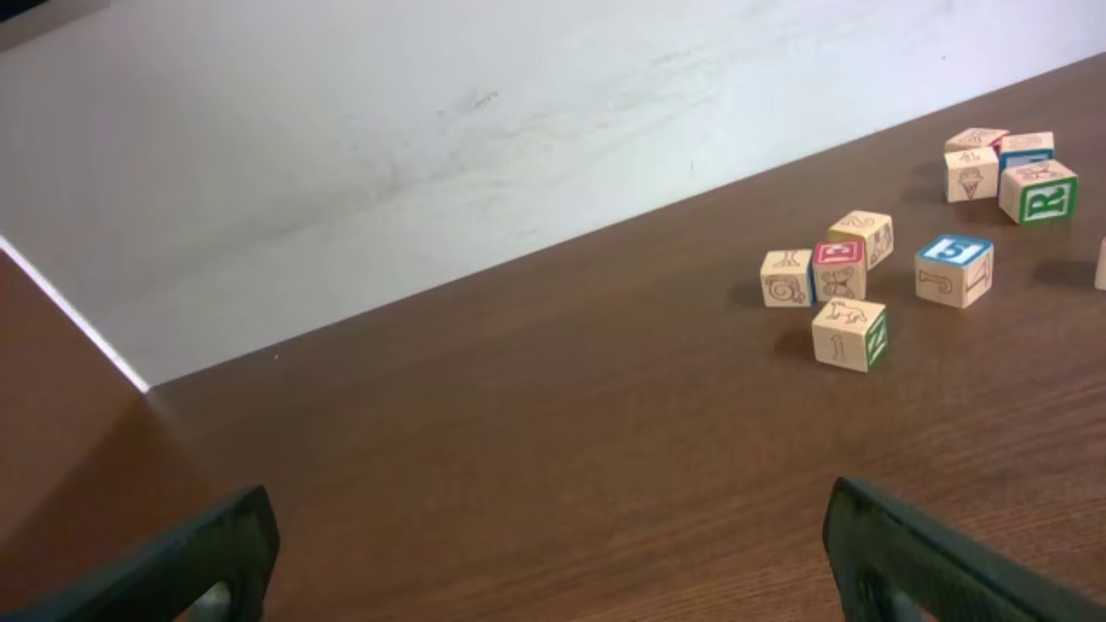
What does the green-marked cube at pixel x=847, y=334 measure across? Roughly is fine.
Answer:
It measures about 0.04 m.
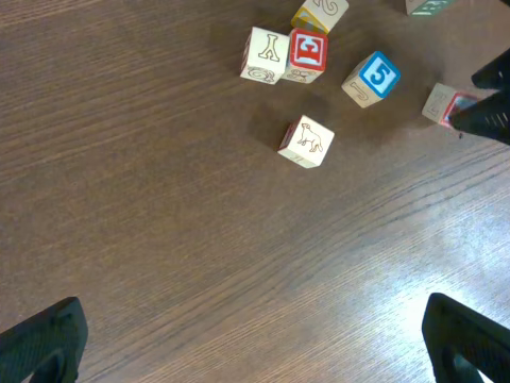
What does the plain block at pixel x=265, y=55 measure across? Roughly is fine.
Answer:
It measures about 0.03 m.
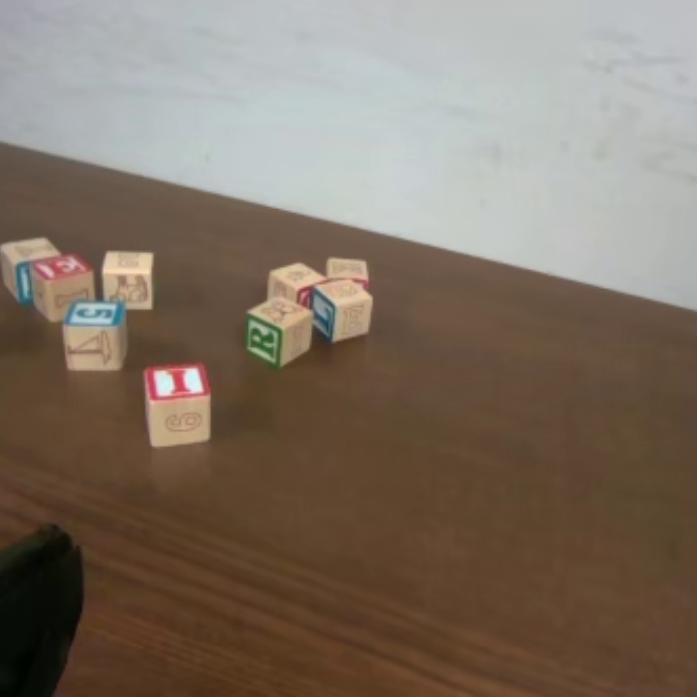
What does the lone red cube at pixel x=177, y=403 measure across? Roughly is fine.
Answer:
It measures about 0.03 m.
